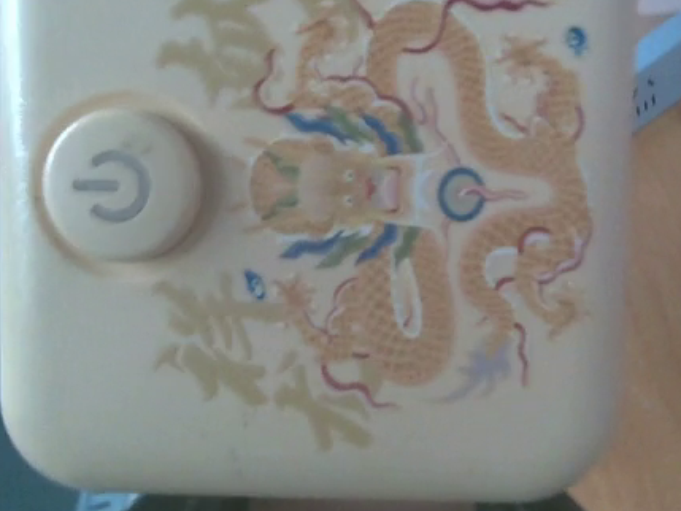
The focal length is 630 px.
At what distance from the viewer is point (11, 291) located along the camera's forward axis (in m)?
0.059

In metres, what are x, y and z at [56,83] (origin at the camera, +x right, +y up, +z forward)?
(-0.026, 0.016, 0.056)

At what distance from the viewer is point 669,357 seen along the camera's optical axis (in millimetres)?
315

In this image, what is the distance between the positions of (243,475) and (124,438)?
0.038 feet

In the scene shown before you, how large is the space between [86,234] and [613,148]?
4.8cm

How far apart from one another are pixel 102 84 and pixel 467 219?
0.035 m

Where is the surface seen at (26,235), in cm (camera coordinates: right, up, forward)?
(-2.9, 0.2, 5.8)

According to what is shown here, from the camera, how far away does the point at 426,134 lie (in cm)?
5.5

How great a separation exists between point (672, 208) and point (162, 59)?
0.375 m

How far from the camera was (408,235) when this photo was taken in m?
0.056

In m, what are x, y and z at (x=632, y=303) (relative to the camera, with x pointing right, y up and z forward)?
(0.161, -0.027, 0.341)

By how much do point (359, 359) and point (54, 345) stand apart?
0.093 ft

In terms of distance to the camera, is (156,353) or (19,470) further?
(19,470)

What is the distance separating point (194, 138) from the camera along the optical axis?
0.056 m

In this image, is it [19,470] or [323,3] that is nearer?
[323,3]

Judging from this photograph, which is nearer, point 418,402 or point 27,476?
point 418,402

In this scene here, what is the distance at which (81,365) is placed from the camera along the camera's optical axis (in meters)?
0.059

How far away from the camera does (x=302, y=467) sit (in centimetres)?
5.9

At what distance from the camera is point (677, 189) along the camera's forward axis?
37.0 centimetres

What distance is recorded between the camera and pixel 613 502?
28.9 cm

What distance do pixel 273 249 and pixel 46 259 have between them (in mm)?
21
